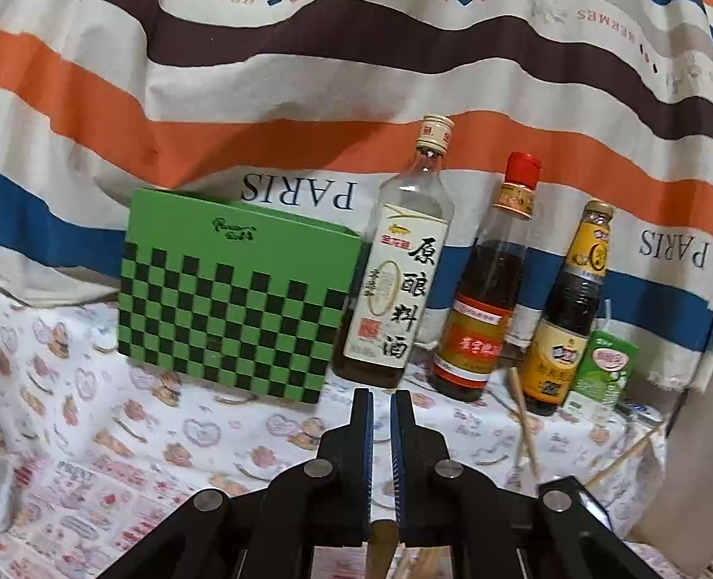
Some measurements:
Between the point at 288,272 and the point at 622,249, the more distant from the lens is the point at 622,249.
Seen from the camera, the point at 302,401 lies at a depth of 0.259 meters.
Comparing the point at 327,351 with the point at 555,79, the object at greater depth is the point at 555,79.
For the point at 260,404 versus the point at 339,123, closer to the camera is the point at 260,404.
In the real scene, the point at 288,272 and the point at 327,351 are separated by 0.063 meters, point to point.
